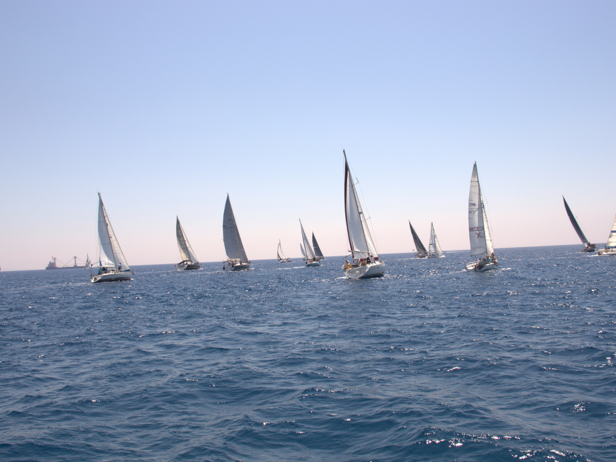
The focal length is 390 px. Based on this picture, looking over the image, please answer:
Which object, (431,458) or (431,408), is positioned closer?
(431,458)

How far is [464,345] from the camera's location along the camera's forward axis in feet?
48.2

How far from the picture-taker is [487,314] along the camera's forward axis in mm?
21131

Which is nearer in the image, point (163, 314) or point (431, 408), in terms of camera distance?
point (431, 408)

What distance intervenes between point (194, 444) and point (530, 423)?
23.0 ft

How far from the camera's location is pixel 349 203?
44.4 meters

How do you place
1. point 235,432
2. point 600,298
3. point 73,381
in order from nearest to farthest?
point 235,432 → point 73,381 → point 600,298

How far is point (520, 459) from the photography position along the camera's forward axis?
6853 mm

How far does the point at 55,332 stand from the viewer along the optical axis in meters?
21.4

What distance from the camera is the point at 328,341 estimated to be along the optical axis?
16.5 m

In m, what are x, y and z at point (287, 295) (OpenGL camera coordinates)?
(-1.90, -5.95, -35.71)

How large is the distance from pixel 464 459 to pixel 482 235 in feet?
147

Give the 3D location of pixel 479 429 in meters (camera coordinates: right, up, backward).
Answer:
(3.50, -4.07, -7.95)

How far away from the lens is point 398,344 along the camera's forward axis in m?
15.5

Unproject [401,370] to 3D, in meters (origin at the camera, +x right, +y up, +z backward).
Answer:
(2.89, -4.34, -12.05)

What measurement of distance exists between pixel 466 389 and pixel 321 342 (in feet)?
23.2

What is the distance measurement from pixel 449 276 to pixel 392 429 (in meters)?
43.7

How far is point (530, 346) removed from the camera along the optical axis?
14054mm

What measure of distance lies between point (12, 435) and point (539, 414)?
1172 centimetres

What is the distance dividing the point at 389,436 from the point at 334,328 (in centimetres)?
1126

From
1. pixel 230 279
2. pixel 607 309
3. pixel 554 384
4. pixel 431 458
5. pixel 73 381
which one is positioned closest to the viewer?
pixel 431 458

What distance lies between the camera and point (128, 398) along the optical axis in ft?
35.3
